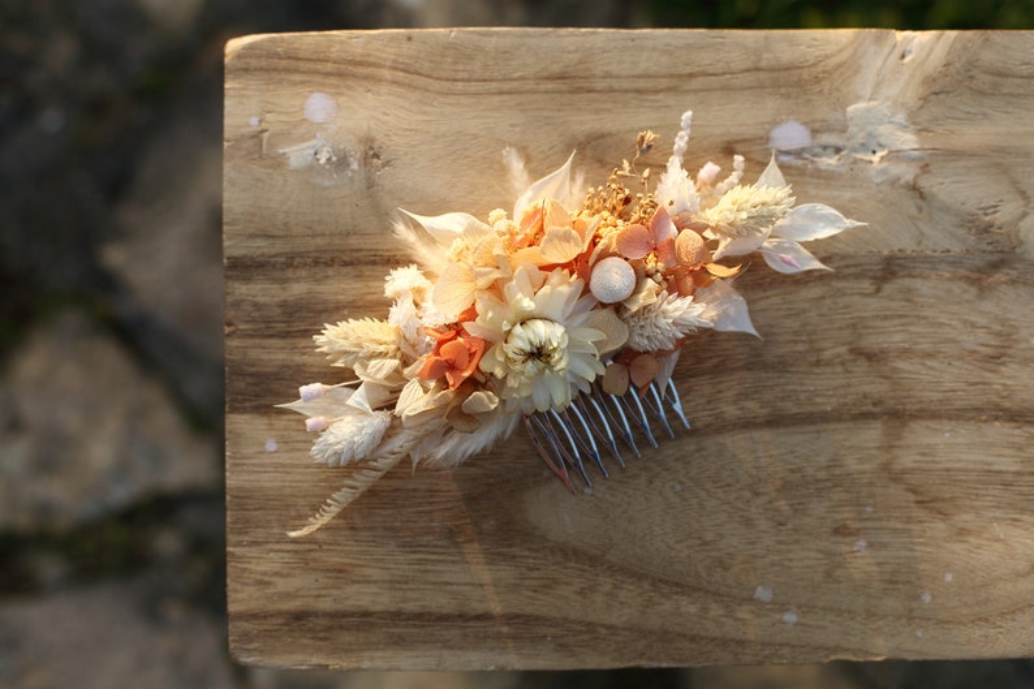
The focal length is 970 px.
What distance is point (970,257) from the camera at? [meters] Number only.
0.273

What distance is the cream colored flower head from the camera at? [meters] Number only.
0.232

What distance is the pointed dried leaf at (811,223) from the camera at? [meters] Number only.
0.260

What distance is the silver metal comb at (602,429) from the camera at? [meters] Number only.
0.273

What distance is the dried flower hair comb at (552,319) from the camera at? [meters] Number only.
0.238

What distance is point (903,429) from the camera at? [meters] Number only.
0.273

